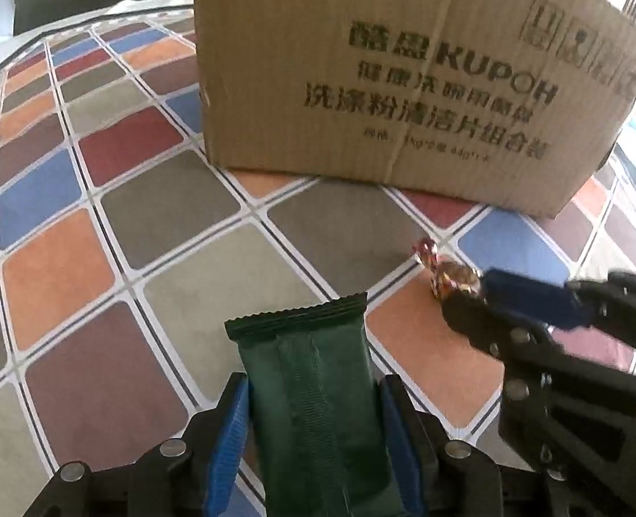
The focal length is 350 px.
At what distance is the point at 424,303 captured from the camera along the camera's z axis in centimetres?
16.1

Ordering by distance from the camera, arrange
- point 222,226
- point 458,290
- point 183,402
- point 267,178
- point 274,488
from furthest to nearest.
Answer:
point 267,178 > point 222,226 > point 458,290 > point 183,402 > point 274,488

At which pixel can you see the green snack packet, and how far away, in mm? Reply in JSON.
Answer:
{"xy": [319, 419], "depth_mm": 104}

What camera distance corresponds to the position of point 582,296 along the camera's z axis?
11.3 centimetres

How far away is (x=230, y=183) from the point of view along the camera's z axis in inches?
7.54

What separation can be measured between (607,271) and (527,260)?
8.5 centimetres

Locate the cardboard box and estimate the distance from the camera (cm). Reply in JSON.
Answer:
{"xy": [410, 74], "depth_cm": 13.7}

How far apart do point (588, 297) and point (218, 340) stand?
0.156 m

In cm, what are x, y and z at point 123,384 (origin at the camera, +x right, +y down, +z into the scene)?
(-8.1, 5.1, 12.4)

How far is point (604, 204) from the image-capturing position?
9.51 inches

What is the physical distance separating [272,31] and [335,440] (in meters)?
0.155

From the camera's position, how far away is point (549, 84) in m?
0.125

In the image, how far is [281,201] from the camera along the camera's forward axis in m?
0.188

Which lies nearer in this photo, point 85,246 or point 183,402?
point 183,402

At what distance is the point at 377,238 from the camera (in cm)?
18.0

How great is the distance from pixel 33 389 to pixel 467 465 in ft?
0.565

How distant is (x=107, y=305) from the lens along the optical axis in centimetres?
14.3

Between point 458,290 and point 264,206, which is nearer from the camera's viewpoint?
point 458,290

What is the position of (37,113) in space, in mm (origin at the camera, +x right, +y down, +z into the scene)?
(-263, -146, 235)
